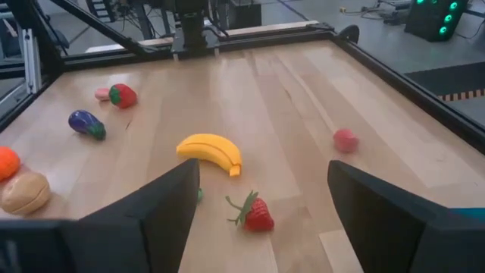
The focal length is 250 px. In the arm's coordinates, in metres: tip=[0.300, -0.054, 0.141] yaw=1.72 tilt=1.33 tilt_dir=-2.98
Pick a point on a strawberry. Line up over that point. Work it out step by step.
Strawberry: at (256, 214)
Going straight down, the gripper lands: below the image
Gap right in the image ≈ -0.005 m
Gap up in the image ≈ 0.078 m
Image right, in the arm's axes = (cos(yaw), sin(yaw)) = (cos(1.72), sin(1.72)) = (-0.149, 0.989)
Image up, in the arm's axes = (-sin(yaw), cos(yaw)) = (-0.989, -0.149)
Move = gap right × image right + gap up × image up = -0.005 × (-0.149, 0.989) + 0.078 × (-0.989, -0.149) = (-0.076, -0.017) m
Goal = tip + move = (0.300, -0.054) + (-0.076, -0.017) = (0.224, -0.071) m
Length of the move = √((-0.076)² + (-0.017)²) = 0.078 m
Lined up before the move (within 0.02 m)? 0.078 ≥ 0.02, so no
